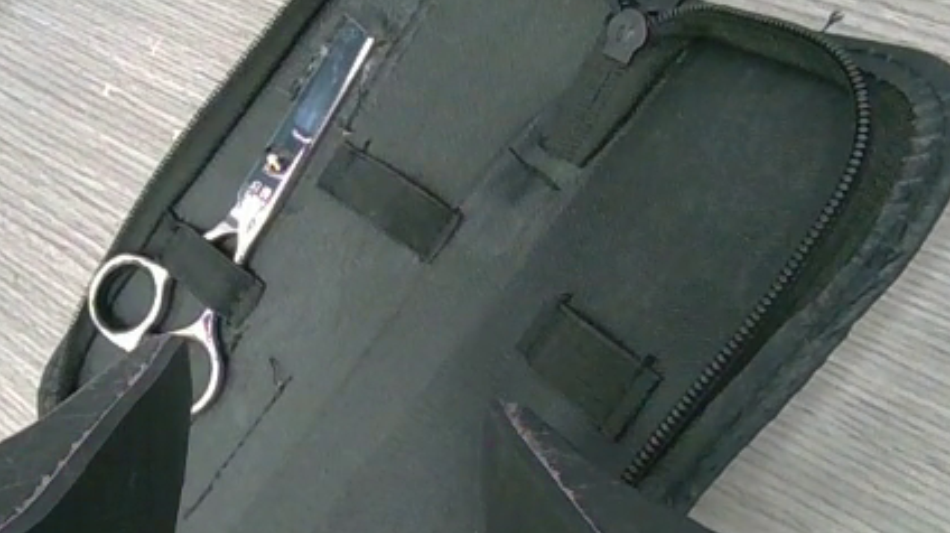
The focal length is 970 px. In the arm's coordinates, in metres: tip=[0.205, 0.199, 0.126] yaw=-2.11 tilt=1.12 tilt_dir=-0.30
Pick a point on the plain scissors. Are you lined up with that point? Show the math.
Plain scissors: at (343, 57)
Where the gripper would land, going straight down: (525, 444)
Gap right in the image ≈ -0.046 m
Gap up in the image ≈ 0.111 m
Image right, in the arm's axes = (cos(yaw), sin(yaw)) = (cos(-2.11), sin(-2.11)) = (-0.513, -0.858)
Image up, in the arm's axes = (-sin(yaw), cos(yaw)) = (0.858, -0.513)
Move = gap right · image right + gap up · image up = -0.046 · (-0.513, -0.858) + 0.111 · (0.858, -0.513) = (0.119, -0.017) m
Target = tip + move = (0.205, 0.199) + (0.119, -0.017) = (0.324, 0.182) m
Length of the move = √(0.119² + (-0.017)²) = 0.120 m
Lined up (within 0.02 m)? 0.120 ≥ 0.02, so no
